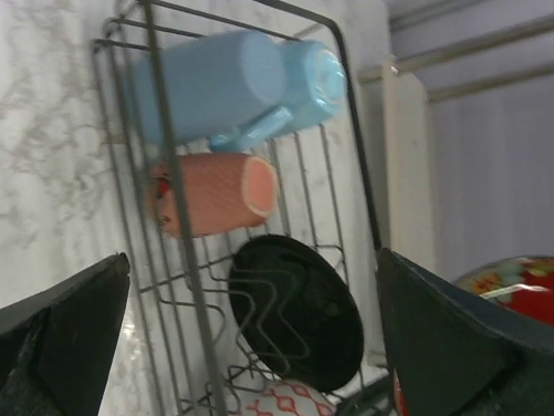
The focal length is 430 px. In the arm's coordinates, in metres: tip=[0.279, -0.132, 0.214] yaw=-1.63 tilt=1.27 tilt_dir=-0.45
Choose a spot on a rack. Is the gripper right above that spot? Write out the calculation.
Rack: pixel (191, 365)
Where the gripper would land: (8, 277)
Gap right in the image ≈ 0.166 m
Gap up in the image ≈ -0.073 m
Image right, in the arm's axes = (cos(yaw), sin(yaw)) = (cos(-1.63), sin(-1.63)) = (-0.059, -0.998)
Image up, in the arm's axes = (-sin(yaw), cos(yaw)) = (0.998, -0.059)
Move = gap right · image right + gap up · image up = 0.166 · (-0.059, -0.998) + (-0.073) · (0.998, -0.059) = (-0.083, -0.161) m
Goal = tip + move = (0.279, -0.132) + (-0.083, -0.161) = (0.196, -0.293) m
Distance to move = √((-0.083)² + (-0.161)²) = 0.181 m
Lined up (within 0.02 m)? 0.181 ≥ 0.02, so no
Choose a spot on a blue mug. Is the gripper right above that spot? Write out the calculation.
Blue mug: pixel (223, 78)
Where the gripper would land: (8, 277)
Gap right in the image ≈ 0.076 m
Gap up in the image ≈ 0.130 m
Image right, in the arm's axes = (cos(yaw), sin(yaw)) = (cos(-1.63), sin(-1.63)) = (-0.059, -0.998)
Image up, in the arm's axes = (-sin(yaw), cos(yaw)) = (0.998, -0.059)
Move = gap right · image right + gap up · image up = 0.076 · (-0.059, -0.998) + 0.130 · (0.998, -0.059) = (0.125, -0.084) m
Goal = tip + move = (0.279, -0.132) + (0.125, -0.084) = (0.404, -0.216) m
Distance to move = √(0.125² + (-0.084)²) = 0.151 m
Lined up (within 0.02 m)? 0.151 ≥ 0.02, so no
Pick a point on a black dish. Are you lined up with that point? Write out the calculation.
Black dish: pixel (302, 329)
Where the gripper would land: (8, 277)
Gap right in the image ≈ 0.211 m
Gap up in the image ≈ -0.041 m
Image right, in the arm's axes = (cos(yaw), sin(yaw)) = (cos(-1.63), sin(-1.63)) = (-0.059, -0.998)
Image up, in the arm's axes = (-sin(yaw), cos(yaw)) = (0.998, -0.059)
Move = gap right · image right + gap up · image up = 0.211 · (-0.059, -0.998) + (-0.041) · (0.998, -0.059) = (-0.053, -0.208) m
Goal = tip + move = (0.279, -0.132) + (-0.053, -0.208) = (0.226, -0.340) m
Distance to move = √((-0.053)² + (-0.208)²) = 0.215 m
Lined up (within 0.02 m)? 0.215 ≥ 0.02, so no
